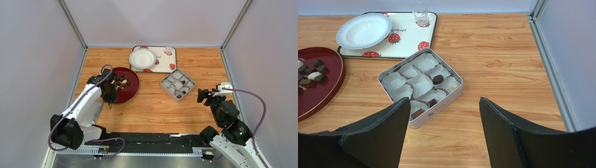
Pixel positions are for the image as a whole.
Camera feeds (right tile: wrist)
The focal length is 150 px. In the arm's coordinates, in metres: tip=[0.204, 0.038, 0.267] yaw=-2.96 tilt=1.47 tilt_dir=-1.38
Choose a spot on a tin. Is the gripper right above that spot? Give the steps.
Tin: at (420, 85)
Spot straight below the gripper: (451, 149)
Error right in the picture ≈ -0.086 m
Error up in the picture ≈ 0.170 m
Picture right, in the arm's axes = (cos(yaw), sin(yaw)) = (cos(-2.96), sin(-2.96)) = (-0.984, -0.181)
Picture up, in the arm's axes = (-sin(yaw), cos(yaw)) = (0.181, -0.984)
Move = error right × picture right + error up × picture up = -0.086 × (-0.984, -0.181) + 0.170 × (0.181, -0.984) = (0.115, -0.152) m
Target = tip + move = (0.204, 0.038) + (0.115, -0.152) = (0.319, -0.114) m
Length of the move = √(0.115² + (-0.152)²) = 0.191 m
Lined up (within 0.02 m)? 0.191 ≥ 0.02, so no
